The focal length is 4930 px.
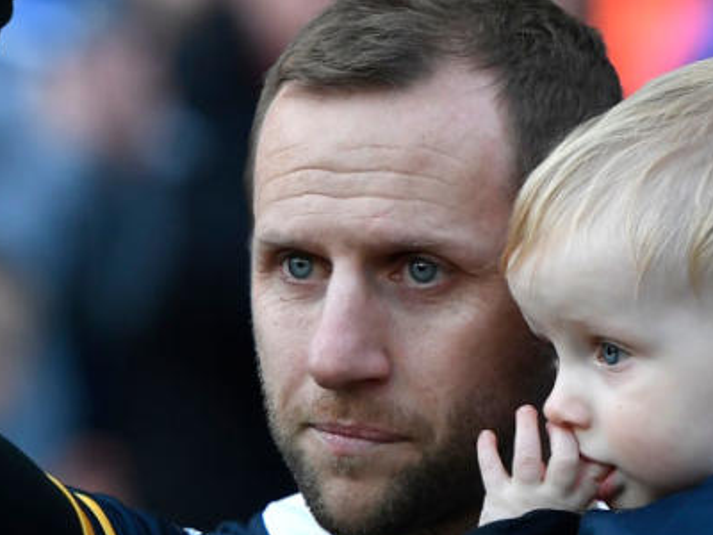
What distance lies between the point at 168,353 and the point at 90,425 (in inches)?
66.9

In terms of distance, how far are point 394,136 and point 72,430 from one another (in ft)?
23.2

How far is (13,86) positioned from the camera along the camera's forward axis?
41.5 feet

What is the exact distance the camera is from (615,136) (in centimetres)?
488

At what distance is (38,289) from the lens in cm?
1222

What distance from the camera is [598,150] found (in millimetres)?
4870

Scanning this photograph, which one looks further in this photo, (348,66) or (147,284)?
(147,284)

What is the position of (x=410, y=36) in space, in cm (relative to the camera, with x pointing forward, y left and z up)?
(556, -6, 26)

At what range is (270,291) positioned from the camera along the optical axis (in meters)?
5.52

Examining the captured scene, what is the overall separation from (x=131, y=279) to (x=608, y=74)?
5.48 metres

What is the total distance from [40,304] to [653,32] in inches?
87.6

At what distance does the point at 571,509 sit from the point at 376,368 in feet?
1.55

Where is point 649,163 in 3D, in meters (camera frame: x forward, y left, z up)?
(4.77, -0.28, 0.10)

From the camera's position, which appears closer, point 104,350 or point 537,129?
point 537,129

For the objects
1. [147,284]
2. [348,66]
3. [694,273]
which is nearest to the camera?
[694,273]

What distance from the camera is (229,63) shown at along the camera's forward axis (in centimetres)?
1107

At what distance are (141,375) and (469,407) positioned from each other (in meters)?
5.67

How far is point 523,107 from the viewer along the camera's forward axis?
18.3 ft

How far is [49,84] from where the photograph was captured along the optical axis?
12.7 meters

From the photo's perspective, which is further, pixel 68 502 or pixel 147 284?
pixel 147 284

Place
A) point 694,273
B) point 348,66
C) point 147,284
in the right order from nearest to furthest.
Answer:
point 694,273 < point 348,66 < point 147,284

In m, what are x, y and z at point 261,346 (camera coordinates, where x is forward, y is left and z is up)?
(5.52, 0.11, -0.09)

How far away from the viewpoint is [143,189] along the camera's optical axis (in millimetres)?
11356
